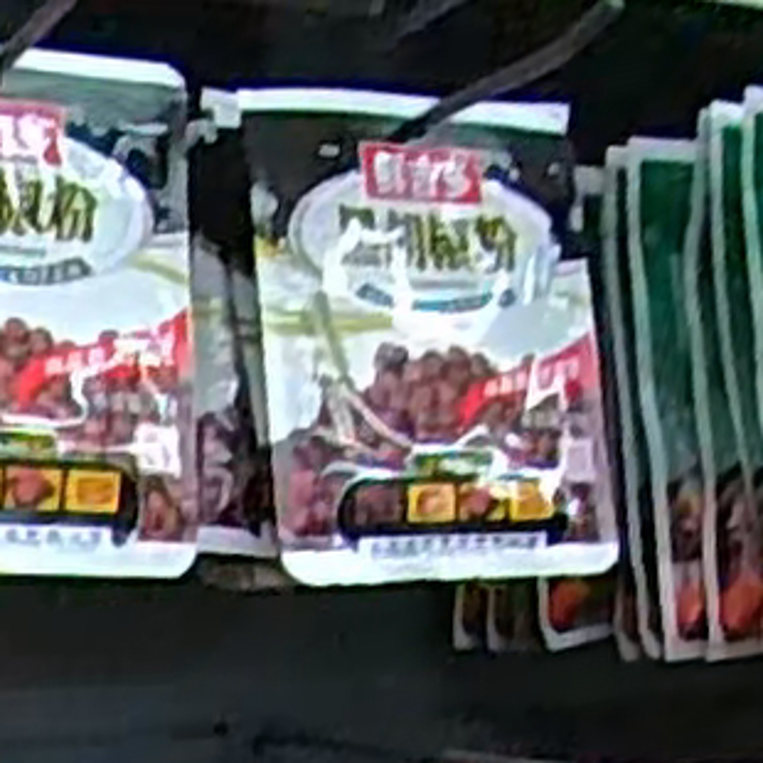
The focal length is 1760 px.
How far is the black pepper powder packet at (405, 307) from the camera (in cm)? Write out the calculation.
Edge pixels: (405, 93), (452, 580)
Real size ≈ 15.9 cm
Apparent size = √((452 − 405)² + (580 − 93)²) = 489 px
Depth = focal length × real size / apparent size = 1760 × 15.9 / 489 = 57.2 cm
